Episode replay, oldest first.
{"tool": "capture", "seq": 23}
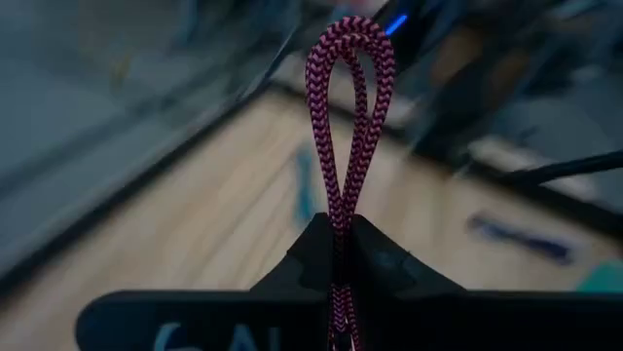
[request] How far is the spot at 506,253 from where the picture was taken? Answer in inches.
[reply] 18.9 in.
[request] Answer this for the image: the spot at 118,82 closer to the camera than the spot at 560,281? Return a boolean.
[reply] False
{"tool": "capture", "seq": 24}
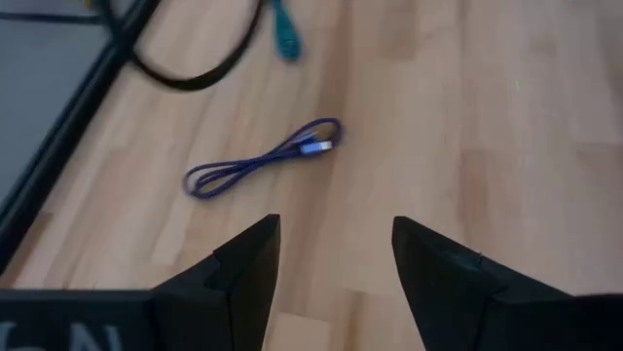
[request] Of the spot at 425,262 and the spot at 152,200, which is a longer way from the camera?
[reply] The spot at 152,200.
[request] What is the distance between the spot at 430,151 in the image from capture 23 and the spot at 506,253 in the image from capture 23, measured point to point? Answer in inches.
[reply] 8.6 in.
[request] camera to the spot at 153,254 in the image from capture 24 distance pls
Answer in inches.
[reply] 10.6 in.
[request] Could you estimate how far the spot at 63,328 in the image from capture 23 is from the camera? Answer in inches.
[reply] 11.0 in.
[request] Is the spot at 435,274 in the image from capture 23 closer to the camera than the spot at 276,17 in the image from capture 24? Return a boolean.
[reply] True
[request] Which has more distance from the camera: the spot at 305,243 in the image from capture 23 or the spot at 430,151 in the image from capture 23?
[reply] The spot at 430,151 in the image from capture 23.
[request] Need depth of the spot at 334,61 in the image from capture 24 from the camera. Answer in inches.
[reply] 13.5 in.
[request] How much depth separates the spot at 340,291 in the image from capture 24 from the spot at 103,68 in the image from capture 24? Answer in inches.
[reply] 4.6 in.
